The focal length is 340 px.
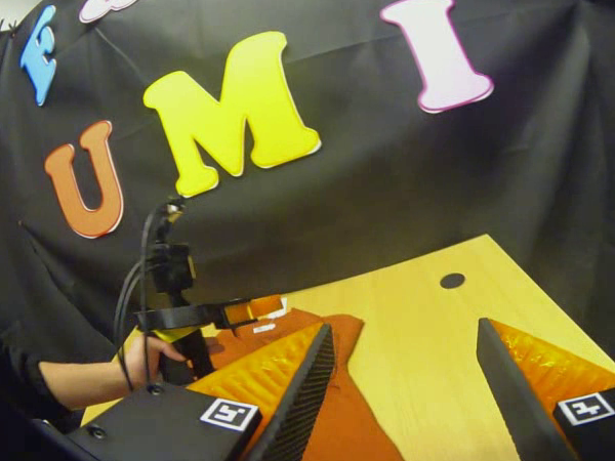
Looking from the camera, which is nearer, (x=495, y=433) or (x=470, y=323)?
(x=495, y=433)

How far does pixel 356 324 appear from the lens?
61.7 cm

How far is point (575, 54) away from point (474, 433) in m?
0.91

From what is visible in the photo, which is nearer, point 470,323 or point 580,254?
point 470,323

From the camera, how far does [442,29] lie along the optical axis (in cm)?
54.6

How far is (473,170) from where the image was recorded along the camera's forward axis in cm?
66.4

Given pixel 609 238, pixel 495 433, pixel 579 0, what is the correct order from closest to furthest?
pixel 495 433
pixel 579 0
pixel 609 238

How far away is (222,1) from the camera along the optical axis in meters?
0.59

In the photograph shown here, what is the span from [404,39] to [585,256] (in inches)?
32.39

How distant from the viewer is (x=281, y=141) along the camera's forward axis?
2.242 feet

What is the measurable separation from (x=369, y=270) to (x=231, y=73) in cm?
61.4

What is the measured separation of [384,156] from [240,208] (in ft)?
1.15

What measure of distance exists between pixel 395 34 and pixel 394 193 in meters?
0.40

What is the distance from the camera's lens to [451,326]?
0.52 m

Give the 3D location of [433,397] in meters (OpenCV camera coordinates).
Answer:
(0.156, 0.281, 0.396)

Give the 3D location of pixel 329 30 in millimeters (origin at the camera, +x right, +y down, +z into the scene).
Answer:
(18, -480, 588)

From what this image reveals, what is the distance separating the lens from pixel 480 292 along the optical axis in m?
0.56

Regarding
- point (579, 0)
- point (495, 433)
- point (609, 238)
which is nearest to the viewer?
point (495, 433)

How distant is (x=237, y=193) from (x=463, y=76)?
58.4 cm

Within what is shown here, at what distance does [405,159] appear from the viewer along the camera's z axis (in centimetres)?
66.9

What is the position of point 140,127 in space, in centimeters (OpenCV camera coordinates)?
(-43.2, -25.9, 70.9)

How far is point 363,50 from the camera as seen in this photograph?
595mm

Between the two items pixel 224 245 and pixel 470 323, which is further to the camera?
pixel 224 245
